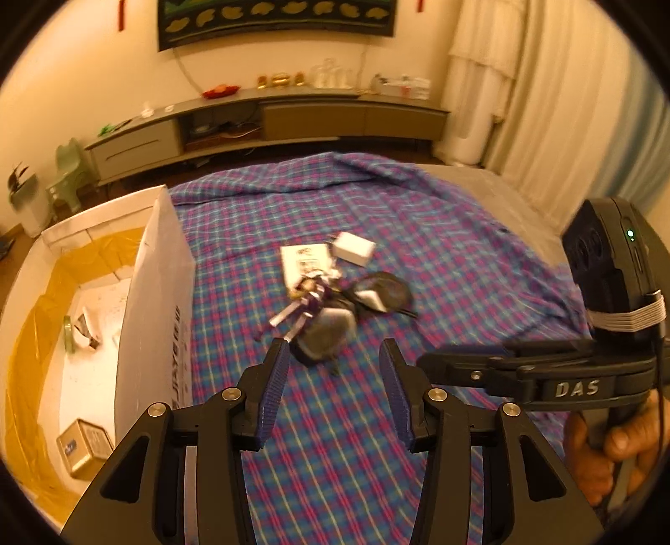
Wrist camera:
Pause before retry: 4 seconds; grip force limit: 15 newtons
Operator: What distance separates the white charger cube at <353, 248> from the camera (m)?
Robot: 0.306
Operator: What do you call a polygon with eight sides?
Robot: A polygon with eight sides is called an octagon.
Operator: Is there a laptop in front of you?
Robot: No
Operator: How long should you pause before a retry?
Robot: 4 seconds
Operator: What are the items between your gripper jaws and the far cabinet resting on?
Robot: A checked, plaid cloth
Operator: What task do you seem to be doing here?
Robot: Sorting small items into a box
